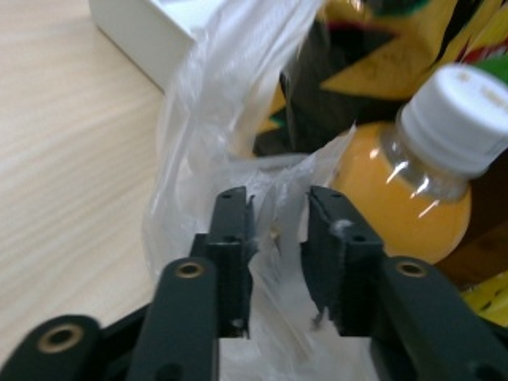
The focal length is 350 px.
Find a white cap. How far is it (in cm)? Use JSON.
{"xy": [464, 116], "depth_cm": 9.2}
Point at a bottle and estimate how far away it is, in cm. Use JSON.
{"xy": [410, 162], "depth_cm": 11.1}
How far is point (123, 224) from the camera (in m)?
0.228
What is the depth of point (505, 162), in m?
0.185
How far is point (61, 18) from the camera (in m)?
0.339
